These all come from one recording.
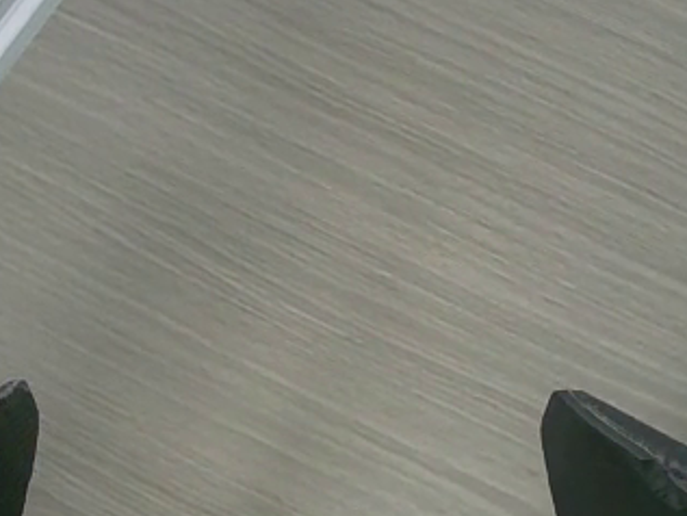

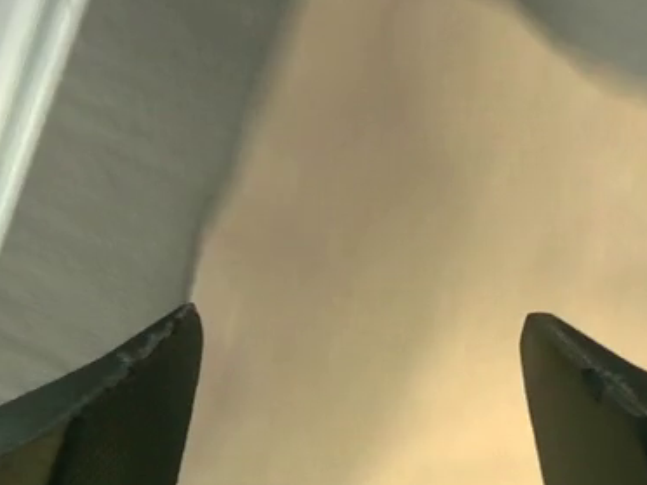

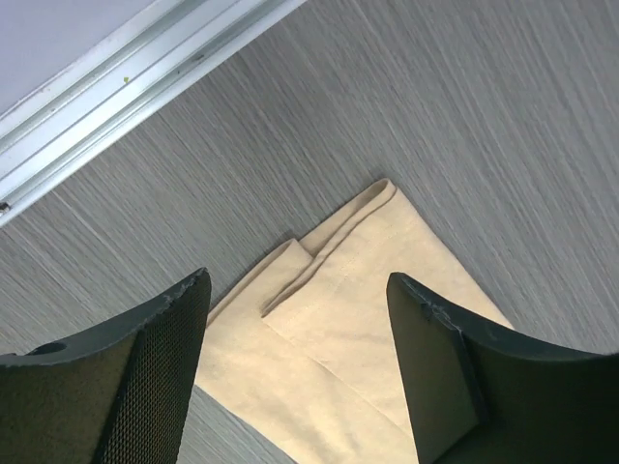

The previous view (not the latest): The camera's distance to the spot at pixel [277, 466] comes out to twenty-five centimetres.
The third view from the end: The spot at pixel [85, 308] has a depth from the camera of forty-two centimetres.
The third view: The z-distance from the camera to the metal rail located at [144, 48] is twenty-three centimetres.
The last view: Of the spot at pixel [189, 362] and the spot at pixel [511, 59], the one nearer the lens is the spot at pixel [189, 362].
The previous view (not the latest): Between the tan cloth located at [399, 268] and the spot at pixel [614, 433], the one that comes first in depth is the spot at pixel [614, 433].
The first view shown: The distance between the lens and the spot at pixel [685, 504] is ten centimetres.
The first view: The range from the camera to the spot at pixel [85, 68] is forty-seven centimetres.
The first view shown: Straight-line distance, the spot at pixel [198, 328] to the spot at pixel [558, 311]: nineteen centimetres.
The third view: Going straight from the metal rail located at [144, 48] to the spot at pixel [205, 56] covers four centimetres.
